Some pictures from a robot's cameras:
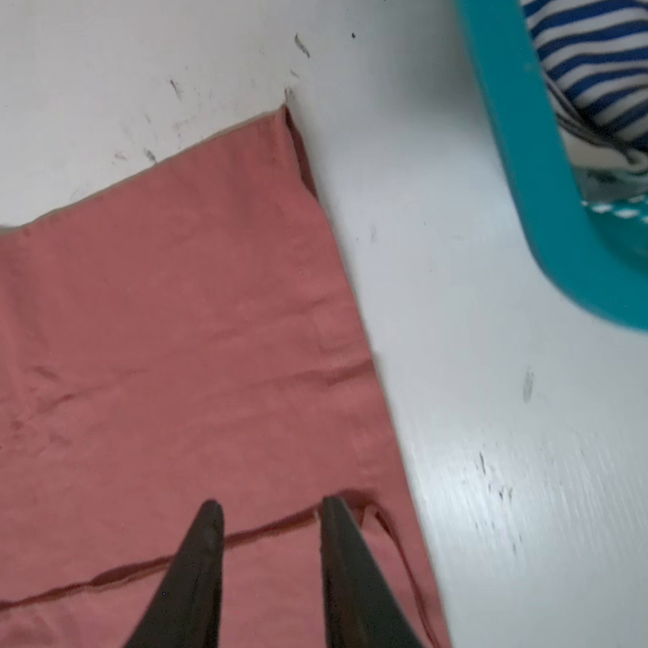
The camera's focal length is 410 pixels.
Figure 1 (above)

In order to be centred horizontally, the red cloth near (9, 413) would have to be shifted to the right.
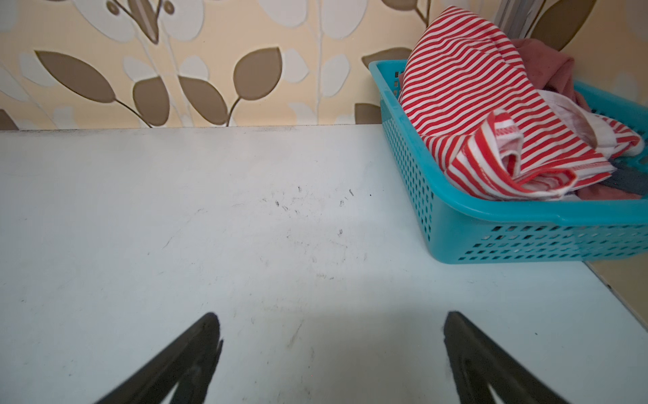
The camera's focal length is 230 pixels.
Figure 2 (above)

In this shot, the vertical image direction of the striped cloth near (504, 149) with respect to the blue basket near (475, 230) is up.
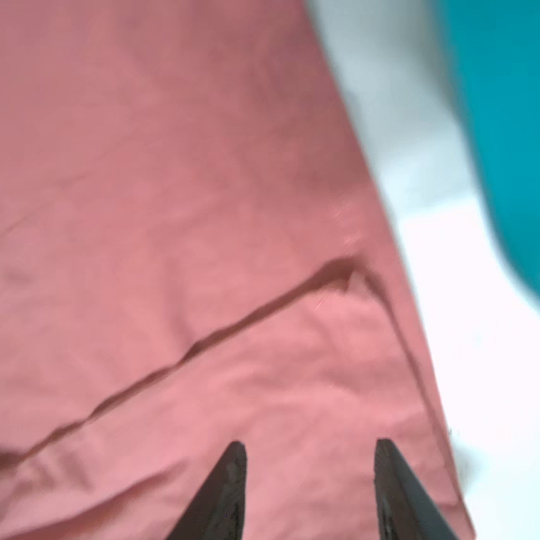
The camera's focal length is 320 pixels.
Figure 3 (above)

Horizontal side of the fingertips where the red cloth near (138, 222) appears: left
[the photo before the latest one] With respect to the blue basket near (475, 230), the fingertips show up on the left side of the frame.
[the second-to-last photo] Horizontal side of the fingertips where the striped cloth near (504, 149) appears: right
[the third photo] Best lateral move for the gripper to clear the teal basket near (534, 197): left.
